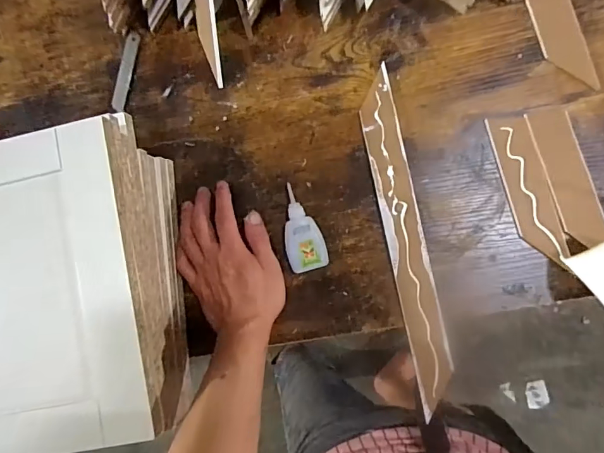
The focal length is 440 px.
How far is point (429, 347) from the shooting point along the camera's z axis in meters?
0.454

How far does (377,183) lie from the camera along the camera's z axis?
0.475 m

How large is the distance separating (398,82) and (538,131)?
0.154 m

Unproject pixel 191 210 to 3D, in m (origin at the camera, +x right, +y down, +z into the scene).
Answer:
(-0.124, -0.018, 0.494)

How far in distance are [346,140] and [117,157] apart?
0.779 ft

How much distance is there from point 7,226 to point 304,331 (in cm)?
59.0

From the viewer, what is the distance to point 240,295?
44.8 centimetres

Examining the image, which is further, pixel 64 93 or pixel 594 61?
pixel 64 93

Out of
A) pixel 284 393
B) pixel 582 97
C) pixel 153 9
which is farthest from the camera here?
pixel 284 393

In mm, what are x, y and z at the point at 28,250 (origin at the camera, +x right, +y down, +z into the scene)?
(-492, 44, 792)

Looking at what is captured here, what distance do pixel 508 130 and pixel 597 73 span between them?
0.105 metres

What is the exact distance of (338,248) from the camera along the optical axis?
1.581 ft

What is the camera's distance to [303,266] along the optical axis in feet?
1.524

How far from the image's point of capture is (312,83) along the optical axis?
0.504 meters

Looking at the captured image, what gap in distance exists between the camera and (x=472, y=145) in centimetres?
46.9

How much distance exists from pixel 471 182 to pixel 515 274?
0.106 m

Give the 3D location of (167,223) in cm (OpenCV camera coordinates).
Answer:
(-15.0, -0.4, 49.1)

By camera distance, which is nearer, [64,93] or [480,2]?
[480,2]

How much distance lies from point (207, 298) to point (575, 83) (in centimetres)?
44.3

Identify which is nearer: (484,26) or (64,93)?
(484,26)

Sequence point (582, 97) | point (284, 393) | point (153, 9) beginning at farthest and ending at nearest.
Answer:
point (284, 393) > point (153, 9) > point (582, 97)

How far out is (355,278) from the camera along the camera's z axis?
0.479 meters

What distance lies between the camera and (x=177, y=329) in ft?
1.560
